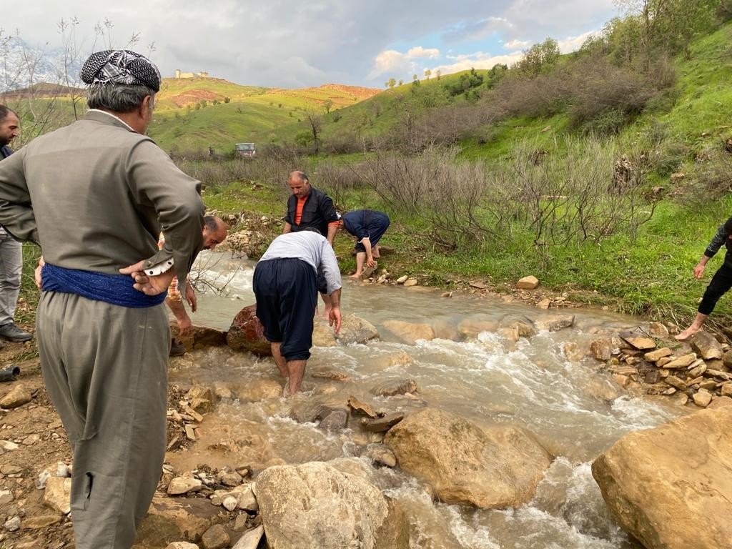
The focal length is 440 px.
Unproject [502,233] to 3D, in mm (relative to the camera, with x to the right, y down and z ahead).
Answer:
(2837, -856, 9203)

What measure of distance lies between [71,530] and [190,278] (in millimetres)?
5141

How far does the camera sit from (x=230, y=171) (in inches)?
949

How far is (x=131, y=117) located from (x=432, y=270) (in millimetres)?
7485

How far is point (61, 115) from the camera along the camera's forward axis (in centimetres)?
589

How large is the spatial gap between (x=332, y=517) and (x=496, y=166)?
10504 mm

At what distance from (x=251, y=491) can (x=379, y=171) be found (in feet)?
32.4

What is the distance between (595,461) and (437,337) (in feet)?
10.8

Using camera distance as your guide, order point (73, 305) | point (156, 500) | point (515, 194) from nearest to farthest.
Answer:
1. point (73, 305)
2. point (156, 500)
3. point (515, 194)

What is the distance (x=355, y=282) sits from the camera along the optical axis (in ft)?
28.7

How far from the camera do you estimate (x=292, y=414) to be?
387 cm

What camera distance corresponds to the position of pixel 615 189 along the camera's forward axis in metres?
8.58

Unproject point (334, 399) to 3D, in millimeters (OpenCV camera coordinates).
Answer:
(-289, 1159, 4105)

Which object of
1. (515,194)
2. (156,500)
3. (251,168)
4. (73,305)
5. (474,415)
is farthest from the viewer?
(251,168)

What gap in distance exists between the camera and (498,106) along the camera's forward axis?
2714 centimetres

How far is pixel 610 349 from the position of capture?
5.17 m

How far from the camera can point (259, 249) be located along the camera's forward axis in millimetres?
11047

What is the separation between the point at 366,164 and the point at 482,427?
33.1ft

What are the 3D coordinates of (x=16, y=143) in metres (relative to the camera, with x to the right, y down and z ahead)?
(-4.25, -1.59, 5.37)

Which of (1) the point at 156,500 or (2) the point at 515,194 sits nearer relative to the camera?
(1) the point at 156,500

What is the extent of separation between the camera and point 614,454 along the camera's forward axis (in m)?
2.54

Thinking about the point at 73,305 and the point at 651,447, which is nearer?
the point at 73,305
